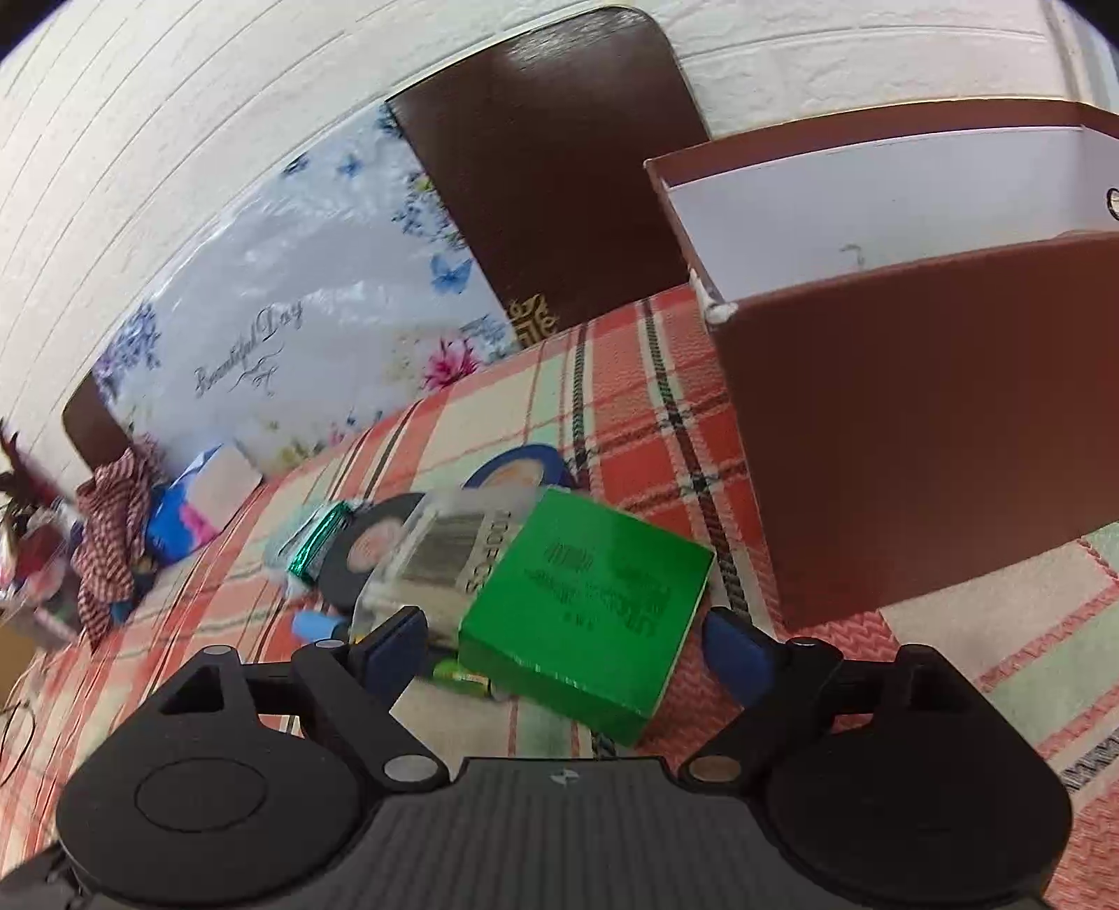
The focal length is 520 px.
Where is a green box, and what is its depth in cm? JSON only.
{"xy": [580, 620], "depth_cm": 14.6}
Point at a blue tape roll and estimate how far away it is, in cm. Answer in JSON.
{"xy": [526, 465], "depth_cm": 24.6}
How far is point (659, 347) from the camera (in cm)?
30.2
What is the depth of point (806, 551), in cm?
11.6
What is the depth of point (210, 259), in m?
0.361
